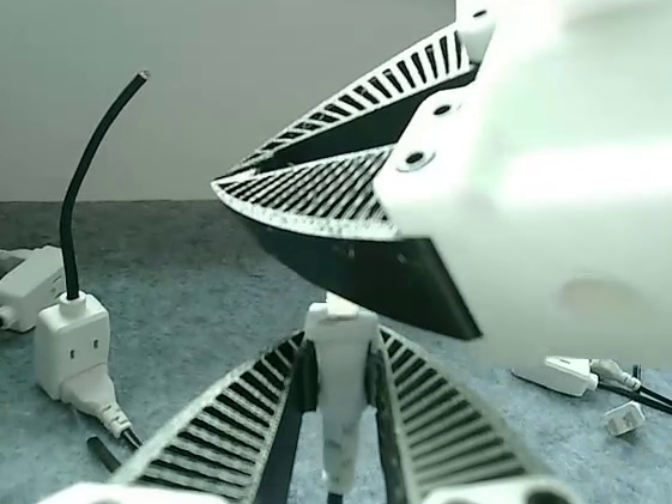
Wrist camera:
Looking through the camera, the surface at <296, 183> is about 110mm away.
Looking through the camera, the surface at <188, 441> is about 92mm away.
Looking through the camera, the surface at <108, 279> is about 468mm away.
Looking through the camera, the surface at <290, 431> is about 107mm away.
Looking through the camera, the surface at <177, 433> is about 93mm away.
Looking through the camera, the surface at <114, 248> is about 505mm away.
